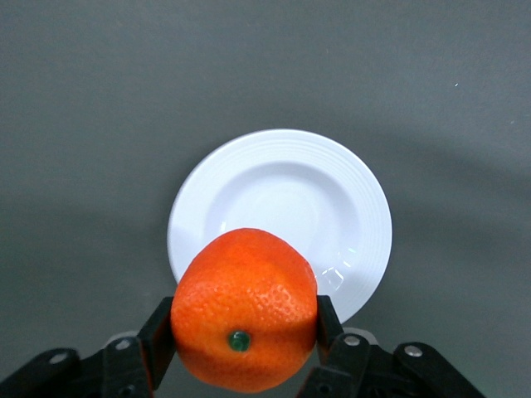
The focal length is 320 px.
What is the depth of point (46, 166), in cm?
32.0
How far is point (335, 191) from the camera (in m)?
0.324
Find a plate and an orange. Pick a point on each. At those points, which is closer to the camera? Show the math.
Plate: pixel (292, 184), depth ≈ 32.8 cm
Orange: pixel (244, 315), depth ≈ 12.3 cm
Comparison: 12.3 < 32.8
Closer: orange
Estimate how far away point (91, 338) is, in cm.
36.0
